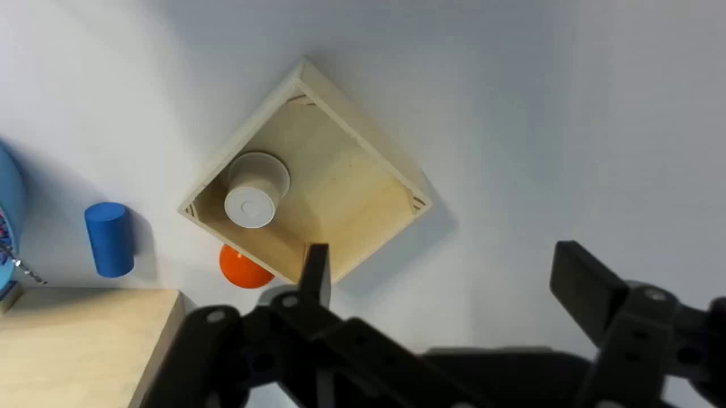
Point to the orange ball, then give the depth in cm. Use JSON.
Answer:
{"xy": [245, 268], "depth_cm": 34.9}

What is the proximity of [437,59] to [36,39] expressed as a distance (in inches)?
11.02

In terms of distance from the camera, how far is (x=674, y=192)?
38.8 cm

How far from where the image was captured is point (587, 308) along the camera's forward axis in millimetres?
134

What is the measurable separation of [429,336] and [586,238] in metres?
0.200

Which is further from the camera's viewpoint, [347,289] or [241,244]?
[347,289]

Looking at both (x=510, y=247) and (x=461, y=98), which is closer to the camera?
(x=461, y=98)

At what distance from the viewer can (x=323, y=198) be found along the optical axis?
0.362 m

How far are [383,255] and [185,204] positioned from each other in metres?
0.193

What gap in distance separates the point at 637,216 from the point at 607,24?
19.4 centimetres

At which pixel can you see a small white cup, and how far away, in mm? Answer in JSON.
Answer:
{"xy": [257, 182], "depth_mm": 302}

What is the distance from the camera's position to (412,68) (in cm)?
31.1

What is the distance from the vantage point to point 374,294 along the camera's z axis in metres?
0.438

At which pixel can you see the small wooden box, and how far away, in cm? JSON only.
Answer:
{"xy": [351, 187], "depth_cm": 35.8}

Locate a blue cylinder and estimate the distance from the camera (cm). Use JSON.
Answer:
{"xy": [110, 241], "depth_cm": 34.6}

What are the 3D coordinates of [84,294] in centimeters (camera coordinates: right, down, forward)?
(-26.8, 8.5, 40.0)

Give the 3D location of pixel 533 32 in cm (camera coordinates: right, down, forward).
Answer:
(12.3, -12.6, 30.2)

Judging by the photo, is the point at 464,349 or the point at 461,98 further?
the point at 464,349

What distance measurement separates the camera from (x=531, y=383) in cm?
8.6

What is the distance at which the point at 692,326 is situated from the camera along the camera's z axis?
0.110 metres

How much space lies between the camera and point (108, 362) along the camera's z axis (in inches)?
13.25
